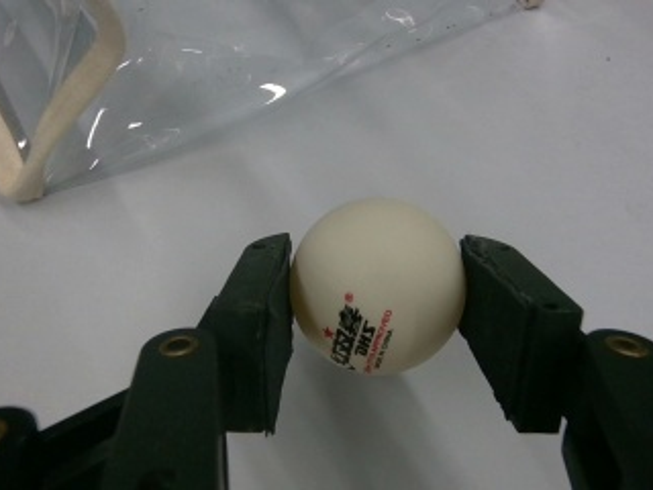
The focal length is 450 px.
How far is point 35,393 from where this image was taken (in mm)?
123

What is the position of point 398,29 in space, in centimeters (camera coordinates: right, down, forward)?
(3.3, -9.9, 20.2)

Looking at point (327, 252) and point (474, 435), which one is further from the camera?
point (474, 435)

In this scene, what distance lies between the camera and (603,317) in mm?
143

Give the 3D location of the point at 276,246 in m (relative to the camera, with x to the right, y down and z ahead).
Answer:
(-0.010, 0.000, 0.094)

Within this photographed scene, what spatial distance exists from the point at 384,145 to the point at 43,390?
13.5 cm

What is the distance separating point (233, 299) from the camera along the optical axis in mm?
72

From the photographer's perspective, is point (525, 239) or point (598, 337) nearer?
point (598, 337)

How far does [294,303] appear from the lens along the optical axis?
0.085m

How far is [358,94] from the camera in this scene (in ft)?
0.596

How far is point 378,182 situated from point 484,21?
112 millimetres

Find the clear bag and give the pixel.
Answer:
(215, 62)

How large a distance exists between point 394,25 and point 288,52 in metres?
0.053

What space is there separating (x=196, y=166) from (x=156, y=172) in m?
0.014

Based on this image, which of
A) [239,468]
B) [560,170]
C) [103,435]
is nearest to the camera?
[103,435]

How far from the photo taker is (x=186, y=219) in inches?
5.91

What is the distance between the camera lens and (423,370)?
0.433 ft

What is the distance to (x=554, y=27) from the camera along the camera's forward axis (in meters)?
0.211
